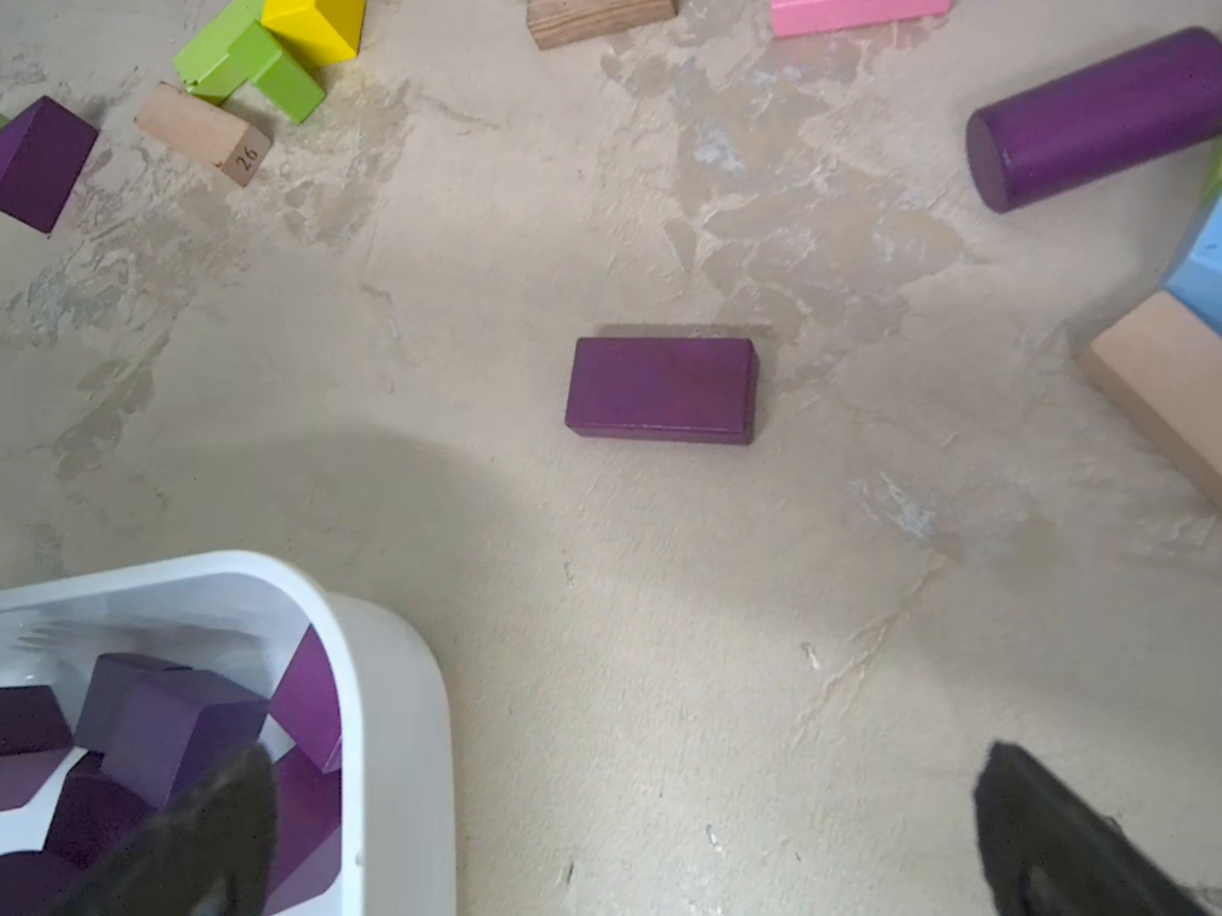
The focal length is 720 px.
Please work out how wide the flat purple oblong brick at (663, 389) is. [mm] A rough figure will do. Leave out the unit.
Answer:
31
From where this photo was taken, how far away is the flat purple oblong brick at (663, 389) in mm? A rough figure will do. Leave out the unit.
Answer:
227
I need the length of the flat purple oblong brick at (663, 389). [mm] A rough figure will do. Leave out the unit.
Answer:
60
